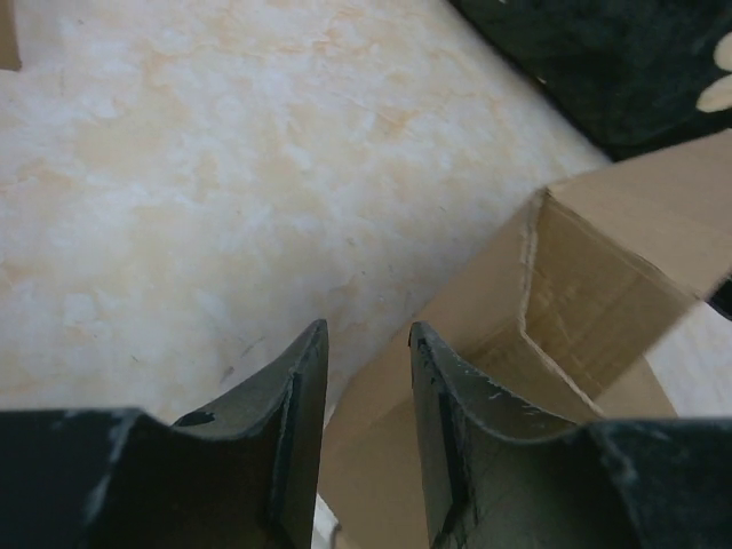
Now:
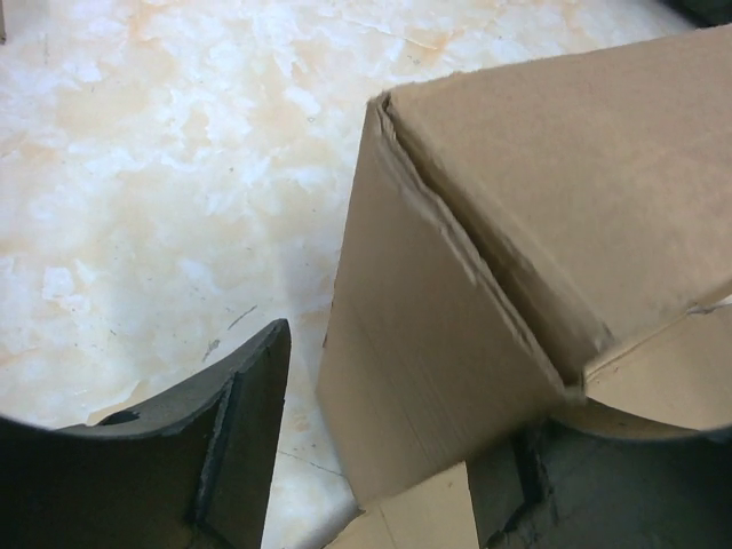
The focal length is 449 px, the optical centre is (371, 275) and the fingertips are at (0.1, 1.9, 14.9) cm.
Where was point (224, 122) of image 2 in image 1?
[231, 169]
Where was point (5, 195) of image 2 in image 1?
[22, 219]
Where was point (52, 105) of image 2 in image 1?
[69, 136]
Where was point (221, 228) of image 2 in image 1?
[231, 265]
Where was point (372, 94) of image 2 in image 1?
[353, 157]
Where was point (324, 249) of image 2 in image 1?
[319, 289]
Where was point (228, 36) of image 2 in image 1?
[232, 91]
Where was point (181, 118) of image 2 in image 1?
[192, 161]
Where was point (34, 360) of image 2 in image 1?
[57, 385]
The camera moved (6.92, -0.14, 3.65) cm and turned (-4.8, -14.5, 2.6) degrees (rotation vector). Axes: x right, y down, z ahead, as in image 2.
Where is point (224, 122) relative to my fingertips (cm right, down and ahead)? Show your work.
Match in image 1: (231, 169)
Lens distortion: small
With the camera's turn undone = (231, 169) rotated by (4.8, 14.5, -2.6) degrees = (342, 138)
Parallax in x = 342 − 224 = 118 px
Pixels from centre = 342 − 371 = -29 px
Depth = (focal length × move right − pixels from centre × move ahead) ÷ parallax = (449 × 6.92 − (-29) × 3.65) ÷ 118 = (3107.08 − (-105.85)) ÷ 118 = 3212.93 ÷ 118 = 27.2 cm
Right of the camera = (x − centre x) × depth ÷ focal length = (224 − 371) × 27.2 ÷ 449 = -8.9 cm
Down from the camera = (y − centre y) × depth ÷ focal length = (122 − 275) × 27.2 ÷ 449 = -9.3 cm
Offset = (right, down, depth) − fingertips = (-8.9, -9.3, 27.2) − (0.1, 1.9, 14.9) = (-9.0, -11.2, 12.3) cm
Between the fingers? no
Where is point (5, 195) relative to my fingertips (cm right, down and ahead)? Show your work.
Match in image 1: (22, 219)
Lens distortion: small
With the camera's turn undone = (22, 219) rotated by (4.8, 14.5, -2.6) degrees = (172, 202)
Parallax in x = 172 − 5 = 167 px
Pixels from centre = 172 − 371 = -199 px
Depth = (focal length × move right − pixels from centre × move ahead) ÷ parallax = (449 × 6.92 − (-199) × 3.65) ÷ 167 = (3107.08 − (-726.35)) ÷ 167 = 3833.43 ÷ 167 = 23.0 cm
Right of the camera ≈ -19.1 cm
Down from the camera ≈ -4.2 cm
Offset = (right, down, depth) − fingertips = (-19.1, -4.2, 23.0) − (0.1, 1.9, 14.9) = (-19.2, -6.1, 8.1) cm
Between the fingers? no
